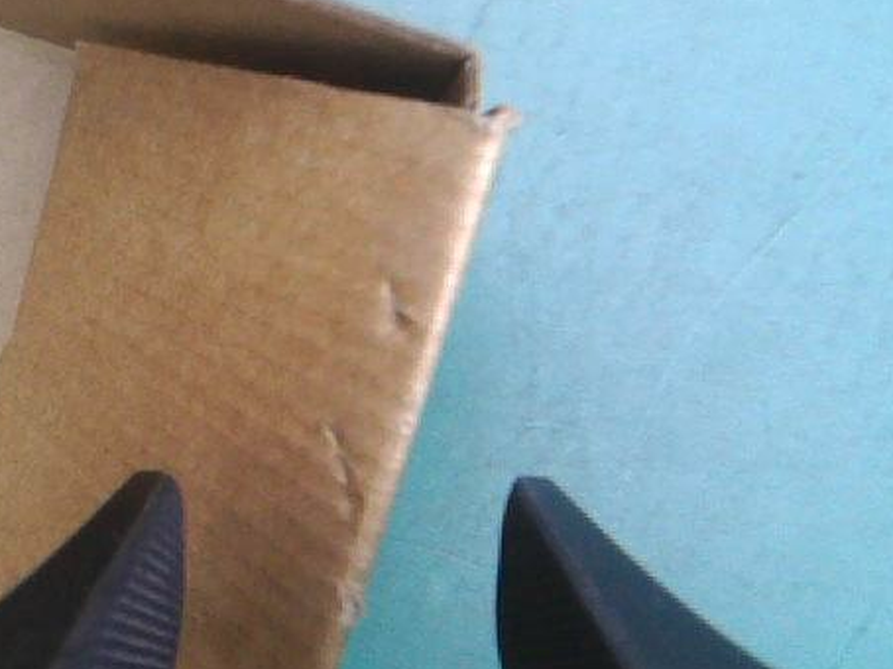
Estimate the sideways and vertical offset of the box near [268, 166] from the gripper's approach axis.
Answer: Left by 1.1 centimetres; up by 4.0 centimetres
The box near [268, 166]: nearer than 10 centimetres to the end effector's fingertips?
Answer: Yep
